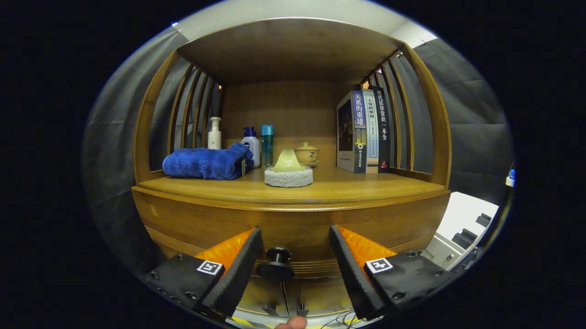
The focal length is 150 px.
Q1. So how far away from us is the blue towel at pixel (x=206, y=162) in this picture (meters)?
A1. 0.243 meters

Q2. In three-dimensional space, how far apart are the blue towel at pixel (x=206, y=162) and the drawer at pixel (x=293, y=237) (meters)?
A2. 0.219 meters

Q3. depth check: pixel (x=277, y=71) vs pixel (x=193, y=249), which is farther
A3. pixel (x=277, y=71)

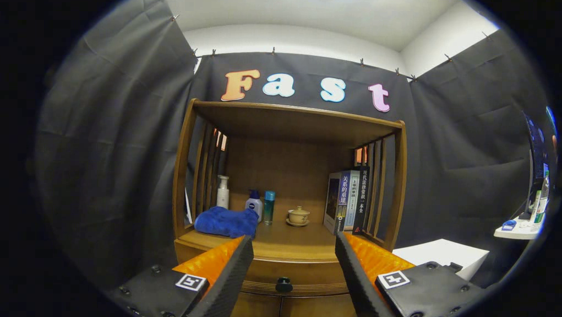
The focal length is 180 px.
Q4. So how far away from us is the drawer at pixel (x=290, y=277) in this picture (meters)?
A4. 0.335 meters

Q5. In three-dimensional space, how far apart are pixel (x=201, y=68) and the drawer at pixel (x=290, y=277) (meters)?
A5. 1.826 meters

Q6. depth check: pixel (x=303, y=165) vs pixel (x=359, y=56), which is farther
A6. pixel (x=359, y=56)

